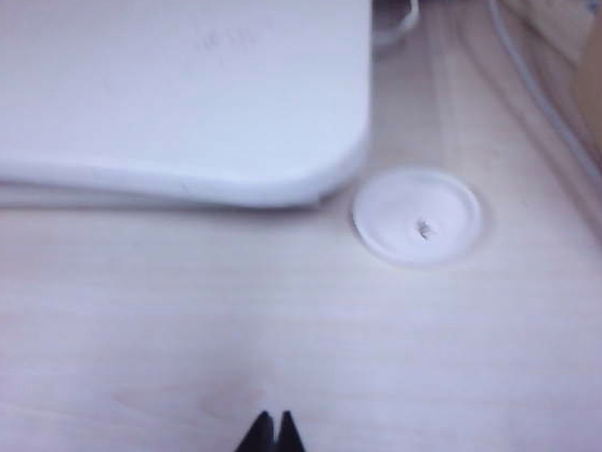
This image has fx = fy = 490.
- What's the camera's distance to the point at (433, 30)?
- 15.9 in.
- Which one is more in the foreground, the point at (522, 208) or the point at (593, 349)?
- The point at (593, 349).
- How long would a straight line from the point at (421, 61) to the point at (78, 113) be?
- 9.7 in.
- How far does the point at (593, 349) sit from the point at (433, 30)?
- 11.4 in.
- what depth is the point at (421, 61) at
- 14.8 in.
